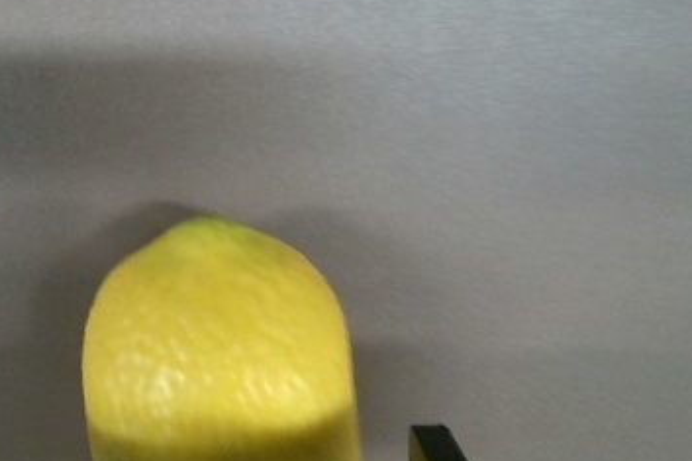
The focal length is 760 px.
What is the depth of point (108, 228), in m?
0.185
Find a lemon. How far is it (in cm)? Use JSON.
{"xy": [218, 379], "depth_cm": 13.9}
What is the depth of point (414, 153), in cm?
18.0
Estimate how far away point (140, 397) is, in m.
0.142
